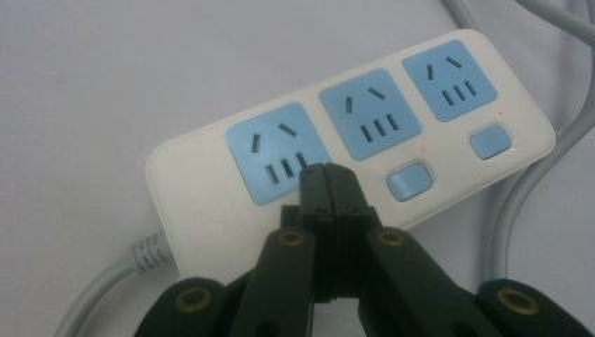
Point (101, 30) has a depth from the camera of 16 cm.
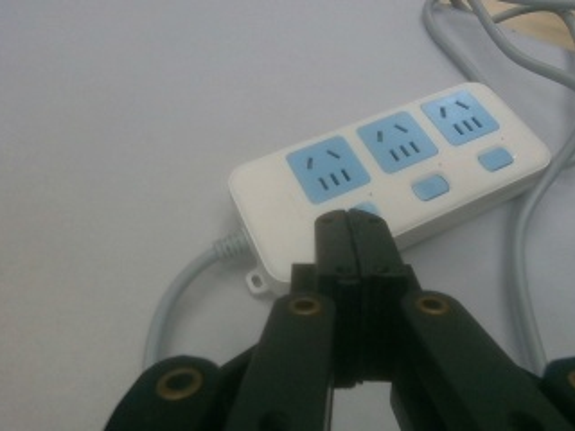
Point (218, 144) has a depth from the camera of 25 cm.
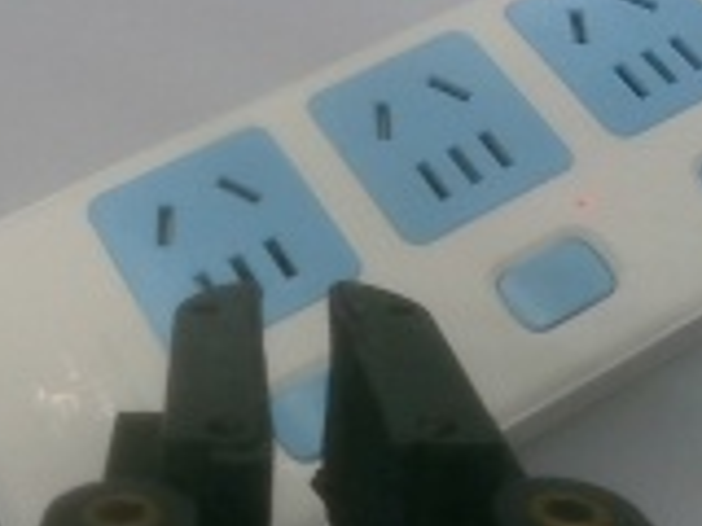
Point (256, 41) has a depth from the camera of 21 cm.
